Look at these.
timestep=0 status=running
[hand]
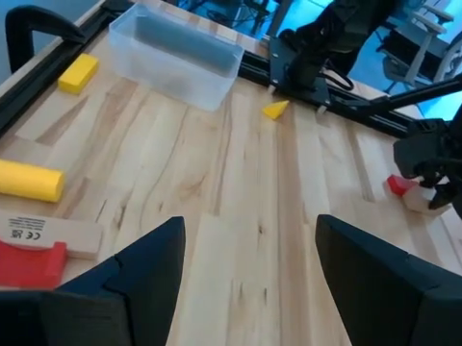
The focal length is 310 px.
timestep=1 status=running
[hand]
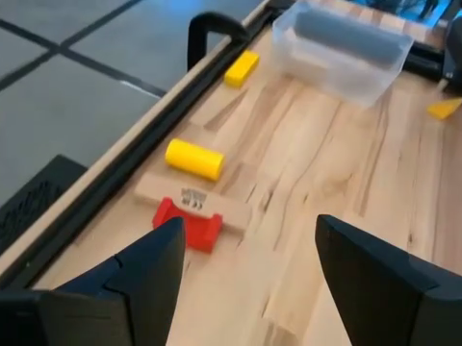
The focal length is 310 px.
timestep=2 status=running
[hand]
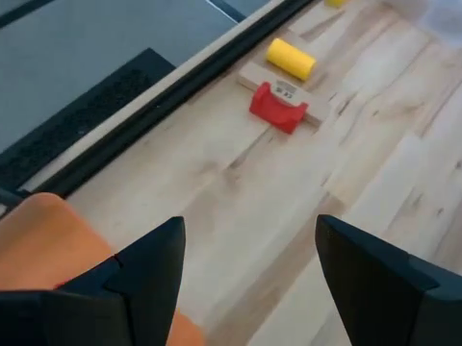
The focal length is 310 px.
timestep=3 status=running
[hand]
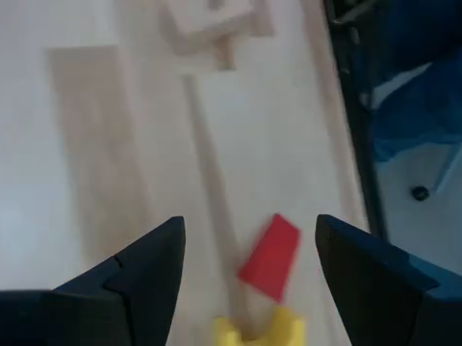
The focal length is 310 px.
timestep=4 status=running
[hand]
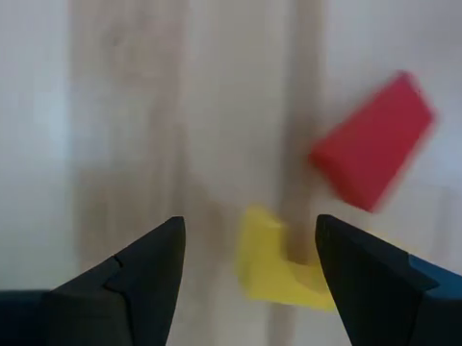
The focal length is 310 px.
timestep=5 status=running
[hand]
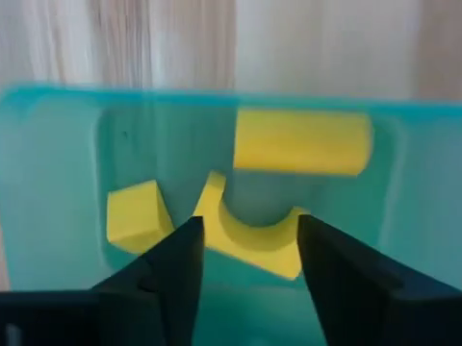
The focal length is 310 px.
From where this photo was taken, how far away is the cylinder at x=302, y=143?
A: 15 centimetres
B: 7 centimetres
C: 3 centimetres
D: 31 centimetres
A: 15 centimetres
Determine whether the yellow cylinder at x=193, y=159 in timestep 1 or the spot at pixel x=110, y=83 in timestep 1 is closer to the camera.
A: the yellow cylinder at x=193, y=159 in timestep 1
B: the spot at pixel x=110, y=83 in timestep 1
A: the yellow cylinder at x=193, y=159 in timestep 1
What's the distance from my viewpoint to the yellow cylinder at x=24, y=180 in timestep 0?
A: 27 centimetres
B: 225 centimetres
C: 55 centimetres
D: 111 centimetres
A: 27 centimetres
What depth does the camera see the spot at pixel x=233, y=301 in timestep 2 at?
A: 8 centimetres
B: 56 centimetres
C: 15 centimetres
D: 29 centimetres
D: 29 centimetres
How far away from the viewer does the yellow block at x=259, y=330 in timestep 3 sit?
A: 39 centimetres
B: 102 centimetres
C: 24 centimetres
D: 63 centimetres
C: 24 centimetres
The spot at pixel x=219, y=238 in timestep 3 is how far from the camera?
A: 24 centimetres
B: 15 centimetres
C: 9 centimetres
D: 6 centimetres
A: 24 centimetres
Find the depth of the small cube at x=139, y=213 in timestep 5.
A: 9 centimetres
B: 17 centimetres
B: 17 centimetres
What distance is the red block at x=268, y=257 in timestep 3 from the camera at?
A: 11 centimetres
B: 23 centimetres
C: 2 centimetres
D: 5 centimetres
B: 23 centimetres
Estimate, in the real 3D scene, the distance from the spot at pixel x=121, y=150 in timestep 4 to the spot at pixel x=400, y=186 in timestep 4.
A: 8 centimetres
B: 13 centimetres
B: 13 centimetres
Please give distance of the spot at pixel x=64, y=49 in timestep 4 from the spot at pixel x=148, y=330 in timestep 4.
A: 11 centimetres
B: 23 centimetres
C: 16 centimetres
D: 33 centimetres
A: 11 centimetres
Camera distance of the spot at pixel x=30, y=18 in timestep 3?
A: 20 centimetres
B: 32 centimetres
A: 20 centimetres
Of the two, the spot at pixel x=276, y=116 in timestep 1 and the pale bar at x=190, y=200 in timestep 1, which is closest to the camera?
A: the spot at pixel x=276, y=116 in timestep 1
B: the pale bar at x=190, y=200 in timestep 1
B: the pale bar at x=190, y=200 in timestep 1
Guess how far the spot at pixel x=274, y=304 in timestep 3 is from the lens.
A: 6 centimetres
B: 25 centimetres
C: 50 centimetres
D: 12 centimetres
B: 25 centimetres
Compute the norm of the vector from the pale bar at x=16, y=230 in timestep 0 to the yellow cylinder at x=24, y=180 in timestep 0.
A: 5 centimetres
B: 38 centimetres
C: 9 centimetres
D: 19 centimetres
A: 5 centimetres
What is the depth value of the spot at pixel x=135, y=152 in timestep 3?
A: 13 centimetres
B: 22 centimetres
B: 22 centimetres
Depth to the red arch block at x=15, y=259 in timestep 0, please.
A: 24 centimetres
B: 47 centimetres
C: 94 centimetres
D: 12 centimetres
A: 24 centimetres
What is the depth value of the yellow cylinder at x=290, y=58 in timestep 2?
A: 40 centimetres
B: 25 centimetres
A: 40 centimetres
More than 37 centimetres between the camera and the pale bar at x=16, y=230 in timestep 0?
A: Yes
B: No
B: No
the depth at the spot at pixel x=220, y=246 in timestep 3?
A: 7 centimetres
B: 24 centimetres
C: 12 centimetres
B: 24 centimetres
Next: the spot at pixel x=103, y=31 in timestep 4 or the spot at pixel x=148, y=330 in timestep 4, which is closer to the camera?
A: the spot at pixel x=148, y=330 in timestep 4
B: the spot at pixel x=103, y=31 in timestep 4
A: the spot at pixel x=148, y=330 in timestep 4
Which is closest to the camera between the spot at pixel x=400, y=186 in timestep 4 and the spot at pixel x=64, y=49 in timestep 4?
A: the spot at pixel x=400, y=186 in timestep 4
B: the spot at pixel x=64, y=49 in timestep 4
B: the spot at pixel x=64, y=49 in timestep 4
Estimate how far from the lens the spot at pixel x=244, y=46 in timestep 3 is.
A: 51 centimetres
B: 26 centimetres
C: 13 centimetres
B: 26 centimetres
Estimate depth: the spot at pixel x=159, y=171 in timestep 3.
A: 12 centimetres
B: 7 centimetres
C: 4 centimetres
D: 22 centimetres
D: 22 centimetres
